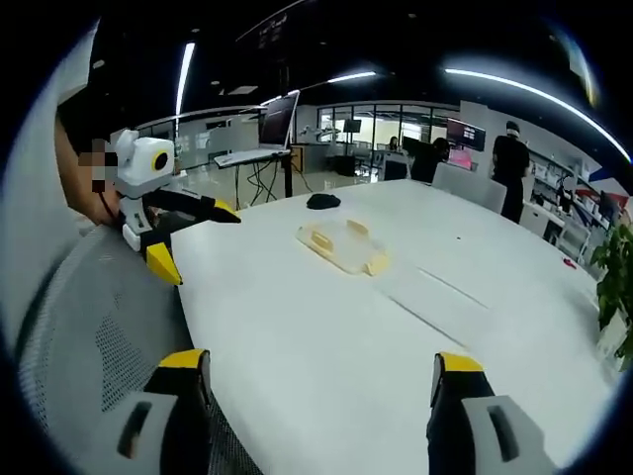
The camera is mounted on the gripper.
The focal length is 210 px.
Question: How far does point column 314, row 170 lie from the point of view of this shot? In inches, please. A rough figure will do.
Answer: The camera is 183 in from point column 314, row 170.

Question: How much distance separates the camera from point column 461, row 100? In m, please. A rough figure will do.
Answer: Roughly 2.61 m.

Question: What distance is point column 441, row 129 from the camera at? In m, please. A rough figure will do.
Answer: It's 3.51 m away.

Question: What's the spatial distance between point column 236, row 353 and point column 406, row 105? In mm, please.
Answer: Roughly 5564 mm in a straight line.

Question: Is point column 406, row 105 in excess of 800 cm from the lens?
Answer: No.

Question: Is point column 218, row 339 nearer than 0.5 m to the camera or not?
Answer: Yes.

